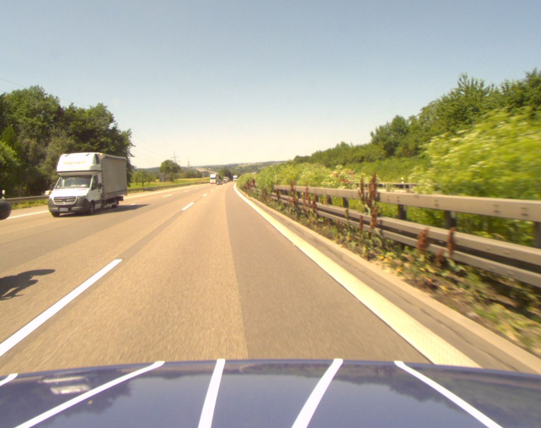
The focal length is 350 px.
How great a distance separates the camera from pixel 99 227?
40.4 feet

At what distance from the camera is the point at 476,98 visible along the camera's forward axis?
47.5 meters

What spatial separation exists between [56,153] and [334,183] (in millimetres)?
45291

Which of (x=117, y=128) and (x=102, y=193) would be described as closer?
(x=102, y=193)

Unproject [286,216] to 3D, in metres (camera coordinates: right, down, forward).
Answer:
(0.44, 0.06, 13.38)

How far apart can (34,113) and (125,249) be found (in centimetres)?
5307

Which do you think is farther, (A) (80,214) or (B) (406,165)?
(B) (406,165)

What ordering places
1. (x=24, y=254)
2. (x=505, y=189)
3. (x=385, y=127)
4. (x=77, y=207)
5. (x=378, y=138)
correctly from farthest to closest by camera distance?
(x=378, y=138)
(x=385, y=127)
(x=77, y=207)
(x=24, y=254)
(x=505, y=189)

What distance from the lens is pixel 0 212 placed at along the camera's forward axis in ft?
16.4

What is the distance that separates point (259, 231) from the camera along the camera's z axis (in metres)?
10.9

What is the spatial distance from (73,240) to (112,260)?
11.3ft

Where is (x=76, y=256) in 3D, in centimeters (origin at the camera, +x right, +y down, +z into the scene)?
(-456, 100, 756)

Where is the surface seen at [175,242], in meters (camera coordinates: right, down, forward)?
(-2.69, 0.77, 9.33)

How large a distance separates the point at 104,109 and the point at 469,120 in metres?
56.0

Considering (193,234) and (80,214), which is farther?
(80,214)

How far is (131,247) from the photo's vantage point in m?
8.61

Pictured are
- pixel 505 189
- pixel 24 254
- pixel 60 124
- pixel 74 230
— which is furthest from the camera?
pixel 60 124

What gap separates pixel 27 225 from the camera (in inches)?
518

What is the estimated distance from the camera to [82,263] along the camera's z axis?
687cm

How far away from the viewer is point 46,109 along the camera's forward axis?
1898 inches

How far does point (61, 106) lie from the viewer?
50.6 m

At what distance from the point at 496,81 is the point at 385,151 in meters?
21.9

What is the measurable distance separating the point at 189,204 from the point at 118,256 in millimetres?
16668
